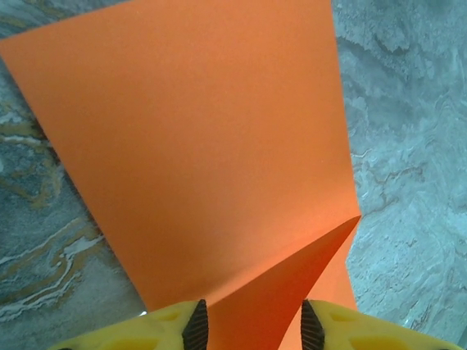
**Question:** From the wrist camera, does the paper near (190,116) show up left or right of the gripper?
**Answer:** Relative to the end effector, the paper near (190,116) falls on the left.

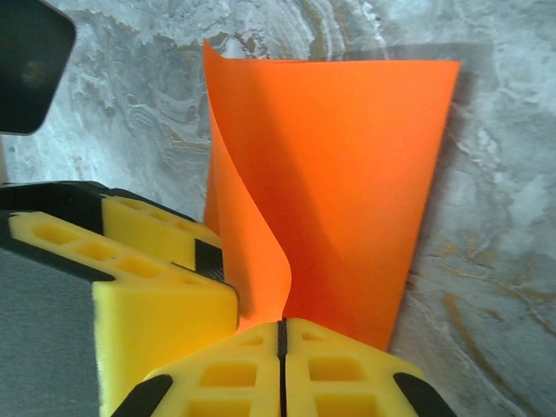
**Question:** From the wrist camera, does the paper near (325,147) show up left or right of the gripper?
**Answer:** Relative to the end effector, the paper near (325,147) falls on the right.

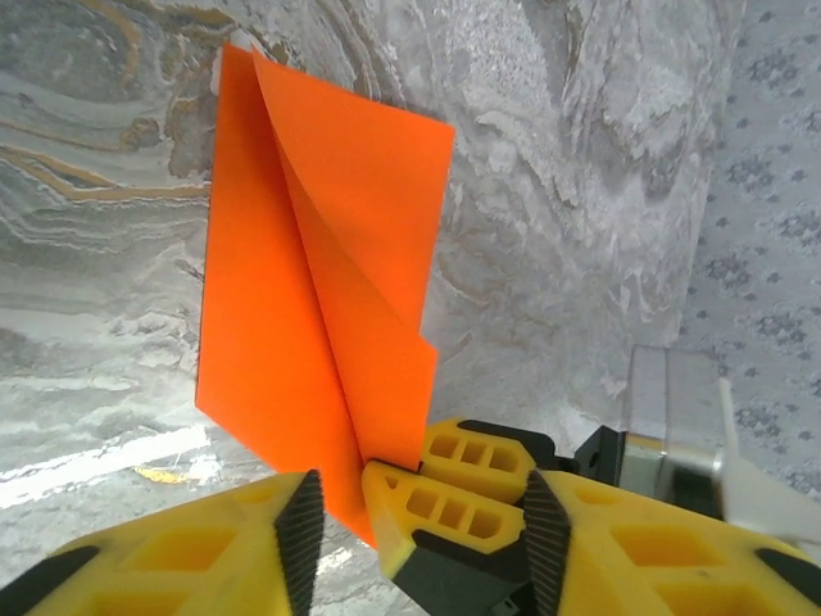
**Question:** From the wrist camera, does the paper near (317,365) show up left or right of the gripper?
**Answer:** Relative to the end effector, the paper near (317,365) falls on the left.

